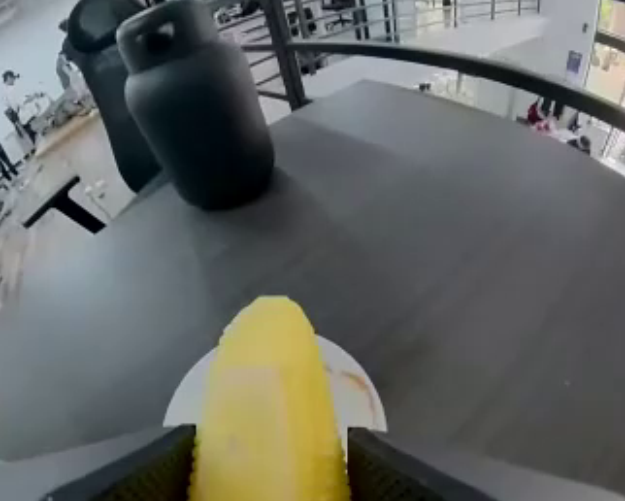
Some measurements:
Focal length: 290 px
What is the distance between the camera and the surface at (61, 125) in millimeters? Digits only.
1055
What is the distance between the camera and the surface at (206, 226) in millimeters? Digits only.
280
What is the distance between the camera and the surface at (191, 321) in millimeters? Digits only.
210
What is the distance between the camera and the surface at (208, 45) in millimeters? Digits only.
219
What is the distance between the camera and the surface at (420, 247) in millimeters? Digits only.
223
What is the distance between the camera and the surface at (410, 467) in millimeters? Digits only.
58
Is the camera more than 250 mm away from the surface at (443, 379)?
no
What is the distance between the surface at (410, 467) and the surface at (191, 321), measured point to point in millimeters? Digits only.
193
